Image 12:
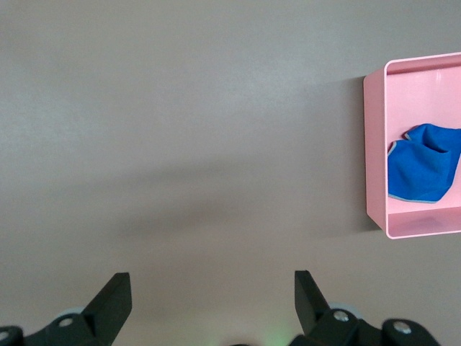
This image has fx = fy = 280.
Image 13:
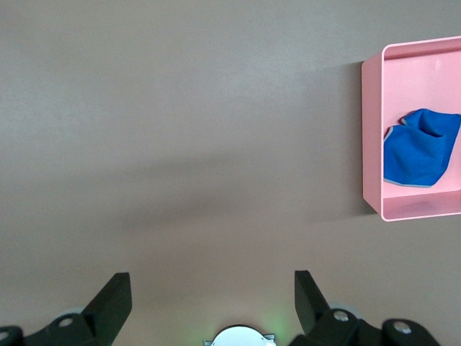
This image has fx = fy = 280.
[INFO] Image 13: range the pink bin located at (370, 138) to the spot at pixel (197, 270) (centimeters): 49.0
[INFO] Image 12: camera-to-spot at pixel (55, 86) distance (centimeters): 57.5
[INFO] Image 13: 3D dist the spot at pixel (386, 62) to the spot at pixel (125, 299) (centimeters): 63.3
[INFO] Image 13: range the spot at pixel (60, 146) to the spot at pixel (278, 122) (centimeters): 48.4
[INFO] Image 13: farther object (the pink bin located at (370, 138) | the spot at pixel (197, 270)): spot at pixel (197, 270)
